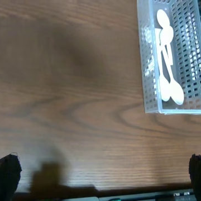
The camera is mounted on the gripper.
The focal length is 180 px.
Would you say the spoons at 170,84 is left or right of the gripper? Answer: right
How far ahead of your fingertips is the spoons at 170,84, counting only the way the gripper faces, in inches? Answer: 14.2in
